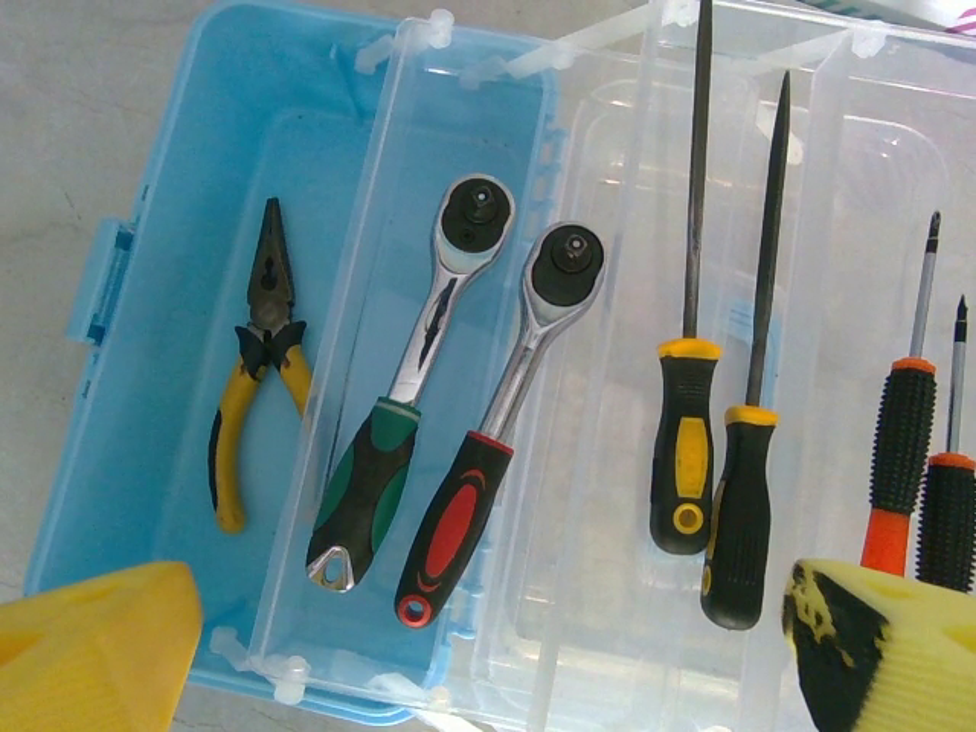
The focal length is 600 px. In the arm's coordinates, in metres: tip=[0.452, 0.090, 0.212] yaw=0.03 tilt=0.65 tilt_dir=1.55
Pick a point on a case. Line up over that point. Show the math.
Case: at (154, 229)
Spot straight below the gripper: (478, 535)
Offset right in the image ≈ -0.127 m
Offset up in the image ≈ 0.117 m
Image right, in the arm's axes = (cos(yaw), sin(yaw)) = (cos(0.03), sin(0.03)) = (1.000, 0.030)
Image up, in the arm's axes = (-sin(yaw), cos(yaw)) = (-0.030, 1.000)
Move = offset right × image right + offset up × image up = -0.127 × (1.000, 0.030) + 0.117 × (-0.030, 1.000) = (-0.131, 0.113) m
New position = tip + move = (0.452, 0.090) + (-0.131, 0.113) = (0.321, 0.203) m
Length of the move = √((-0.131)² + 0.113²) = 0.173 m
Already lined up (within 0.02 m)? 0.173 ≥ 0.02, so no
